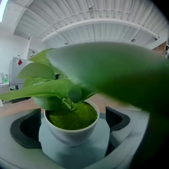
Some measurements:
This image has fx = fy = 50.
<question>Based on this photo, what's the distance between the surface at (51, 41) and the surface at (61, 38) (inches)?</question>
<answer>26.2 in</answer>
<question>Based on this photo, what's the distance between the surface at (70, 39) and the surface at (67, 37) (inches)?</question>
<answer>10.8 in</answer>
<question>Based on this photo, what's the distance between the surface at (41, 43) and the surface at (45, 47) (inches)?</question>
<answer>13.8 in</answer>
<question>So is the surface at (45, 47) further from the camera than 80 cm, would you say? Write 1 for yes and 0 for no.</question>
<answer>1</answer>
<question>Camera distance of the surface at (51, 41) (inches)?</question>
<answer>70.5 in</answer>
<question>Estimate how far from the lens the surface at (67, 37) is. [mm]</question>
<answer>1782 mm</answer>
